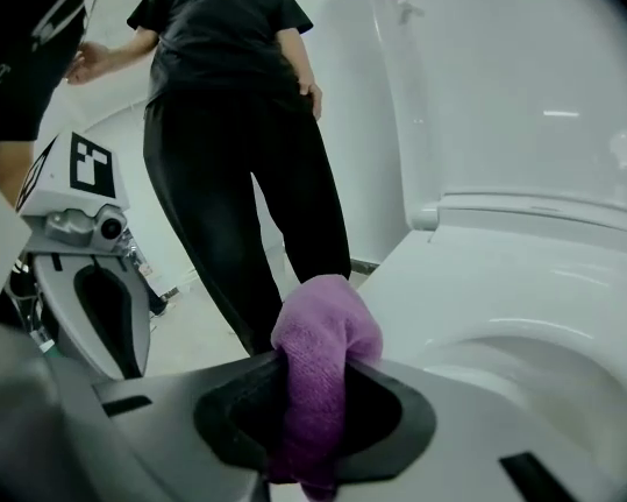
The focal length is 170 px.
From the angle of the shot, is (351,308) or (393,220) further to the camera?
(393,220)

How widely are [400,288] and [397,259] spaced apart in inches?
1.97

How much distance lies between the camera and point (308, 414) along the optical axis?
7.0 cm

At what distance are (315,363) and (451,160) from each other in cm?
30.4

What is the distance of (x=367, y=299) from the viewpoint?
0.531ft

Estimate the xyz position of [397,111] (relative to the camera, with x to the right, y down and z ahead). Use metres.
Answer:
(0.112, -0.192, 0.194)

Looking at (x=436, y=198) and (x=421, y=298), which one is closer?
(x=421, y=298)

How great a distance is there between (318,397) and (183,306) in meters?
1.752

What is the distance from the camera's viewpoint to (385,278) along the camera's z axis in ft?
0.582

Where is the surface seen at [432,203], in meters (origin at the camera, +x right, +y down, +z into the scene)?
(0.178, -0.074, 0.233)

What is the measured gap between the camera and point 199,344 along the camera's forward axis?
95.2cm

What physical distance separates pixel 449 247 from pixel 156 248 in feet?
4.238

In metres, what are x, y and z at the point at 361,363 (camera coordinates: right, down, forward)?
(0.024, 0.056, 0.077)

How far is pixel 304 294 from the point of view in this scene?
107mm

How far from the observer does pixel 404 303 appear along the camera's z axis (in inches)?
5.63

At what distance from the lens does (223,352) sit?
0.852 m

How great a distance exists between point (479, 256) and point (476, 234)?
45 mm

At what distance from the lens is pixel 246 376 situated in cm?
5.7

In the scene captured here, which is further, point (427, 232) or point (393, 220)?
point (393, 220)

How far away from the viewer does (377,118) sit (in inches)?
21.88

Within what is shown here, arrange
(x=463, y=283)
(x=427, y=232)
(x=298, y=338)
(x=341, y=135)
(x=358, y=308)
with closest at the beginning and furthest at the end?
(x=298, y=338) < (x=358, y=308) < (x=463, y=283) < (x=427, y=232) < (x=341, y=135)

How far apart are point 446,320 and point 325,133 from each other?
91.8 centimetres

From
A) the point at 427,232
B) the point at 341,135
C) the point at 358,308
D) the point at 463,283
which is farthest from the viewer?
the point at 341,135
